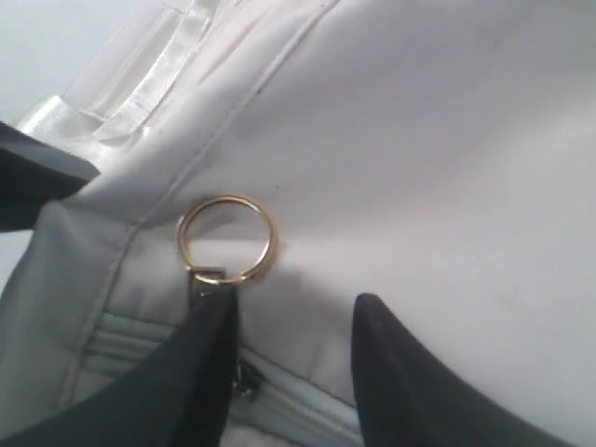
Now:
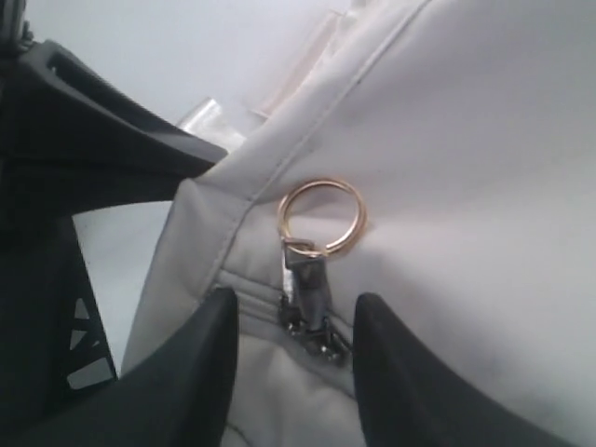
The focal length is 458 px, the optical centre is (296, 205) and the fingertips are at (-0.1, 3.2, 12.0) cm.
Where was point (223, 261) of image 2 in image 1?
[106, 301]
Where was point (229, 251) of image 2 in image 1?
[113, 289]
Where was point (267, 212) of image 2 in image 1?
[160, 238]
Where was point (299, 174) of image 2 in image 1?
[196, 191]
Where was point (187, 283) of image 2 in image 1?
[60, 335]
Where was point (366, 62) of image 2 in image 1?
[266, 71]
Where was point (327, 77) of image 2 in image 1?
[222, 86]
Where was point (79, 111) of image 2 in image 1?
out of view
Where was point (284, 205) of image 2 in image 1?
[181, 228]
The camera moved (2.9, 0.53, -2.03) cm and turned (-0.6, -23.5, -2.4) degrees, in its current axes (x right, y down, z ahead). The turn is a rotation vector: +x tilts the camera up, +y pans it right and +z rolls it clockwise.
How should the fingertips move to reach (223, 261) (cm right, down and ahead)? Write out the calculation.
Match in image 1: (106, 301)
Lens distortion: small
Corrected for the turn = (106, 301) rotated by (0.6, 23.5, 2.4) degrees = (300, 285)
Parallax in x = 300 - 223 = 77 px
Pixels from centre = 300 - 296 = 4 px
Depth = (focal length * move right - pixels from centre * move ahead) / parallax = (458 * 2.9 - 4 * (-2.03)) / 77 = (1328.2 - (-8.12)) / 77 = 1336.32 / 77 = 17.4 cm
Right of the camera = (x - centre x) * depth / focal length = (223 - 296) * 17.4 / 458 = -2.8 cm
Down from the camera = (y - centre y) * depth / focal length = (261 - 205) * 17.4 / 458 = 2.1 cm
Offset = (right, down, depth) - fingertips = (-2.8, 2.1, 17.4) - (-0.1, 3.2, 12.0) = (-2.7, -1.1, 5.4) cm
Would closing now pinch that exact spot? no
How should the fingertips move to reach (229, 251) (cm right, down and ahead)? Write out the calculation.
Match in image 1: (113, 289)
Lens distortion: small
Corrected for the turn = (113, 289) rotated by (0.6, 23.5, 2.4) degrees = (307, 275)
Parallax in x = 307 - 229 = 78 px
Pixels from centre = 307 - 296 = 11 px
Depth = (focal length * move right - pixels from centre * move ahead) / parallax = (458 * 2.9 - 11 * (-2.03)) / 78 = (1328.2 - (-22.33)) / 78 = 1350.53 / 78 = 17.3 cm
Right of the camera = (x - centre x) * depth / focal length = (229 - 296) * 17.3 / 458 = -2.5 cm
Down from the camera = (y - centre y) * depth / focal length = (251 - 205) * 17.3 / 458 = 1.7 cm
Offset = (right, down, depth) - fingertips = (-2.5, 1.7, 17.3) - (-0.1, 3.2, 12.0) = (-2.4, -1.5, 5.3) cm
Would closing now pinch that exact spot? no
